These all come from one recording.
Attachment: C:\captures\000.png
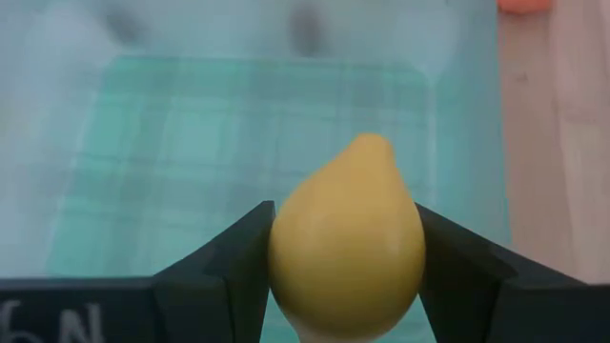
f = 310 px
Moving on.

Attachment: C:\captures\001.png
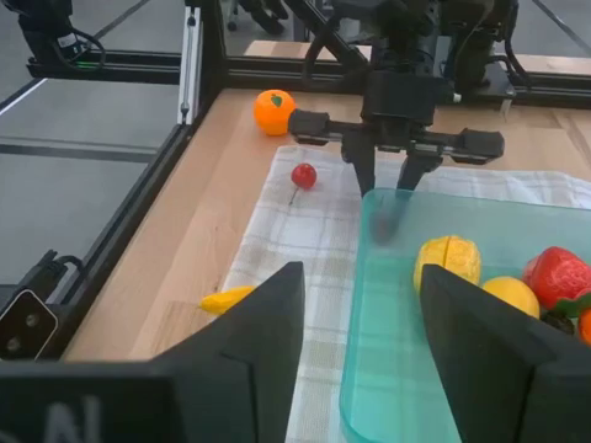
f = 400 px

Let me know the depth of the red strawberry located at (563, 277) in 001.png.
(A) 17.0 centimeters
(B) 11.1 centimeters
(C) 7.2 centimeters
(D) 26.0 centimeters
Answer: (D)
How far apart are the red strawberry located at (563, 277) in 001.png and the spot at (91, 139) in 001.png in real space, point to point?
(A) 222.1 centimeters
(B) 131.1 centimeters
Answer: (A)
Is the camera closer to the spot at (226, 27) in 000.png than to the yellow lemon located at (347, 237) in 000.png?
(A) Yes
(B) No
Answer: (B)
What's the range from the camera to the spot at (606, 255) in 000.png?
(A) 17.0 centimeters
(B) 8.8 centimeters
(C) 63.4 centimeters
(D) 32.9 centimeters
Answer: (A)
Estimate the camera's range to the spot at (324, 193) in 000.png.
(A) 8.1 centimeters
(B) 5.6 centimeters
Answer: (A)
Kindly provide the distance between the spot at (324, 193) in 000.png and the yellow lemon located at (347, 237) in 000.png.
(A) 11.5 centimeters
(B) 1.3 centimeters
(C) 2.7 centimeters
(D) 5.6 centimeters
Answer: (B)
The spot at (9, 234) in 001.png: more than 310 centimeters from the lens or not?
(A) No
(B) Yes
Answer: (A)
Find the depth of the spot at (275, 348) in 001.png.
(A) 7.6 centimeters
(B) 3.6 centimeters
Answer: (A)
